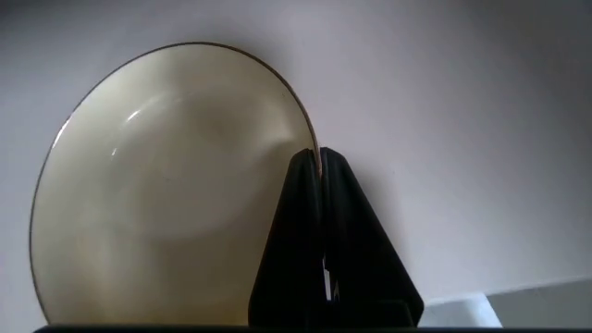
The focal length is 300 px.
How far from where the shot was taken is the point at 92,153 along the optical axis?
18.8 centimetres

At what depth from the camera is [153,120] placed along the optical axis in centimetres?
19.7

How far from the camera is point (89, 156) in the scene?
188 mm

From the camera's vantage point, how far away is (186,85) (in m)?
0.193

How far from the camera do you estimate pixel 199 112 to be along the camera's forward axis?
195 mm

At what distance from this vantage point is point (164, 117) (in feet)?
0.647

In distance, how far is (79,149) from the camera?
0.597 ft

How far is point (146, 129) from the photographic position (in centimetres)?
19.5

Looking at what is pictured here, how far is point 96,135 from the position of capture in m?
0.189

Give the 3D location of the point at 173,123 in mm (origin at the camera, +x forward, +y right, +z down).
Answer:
(196, -79, -27)
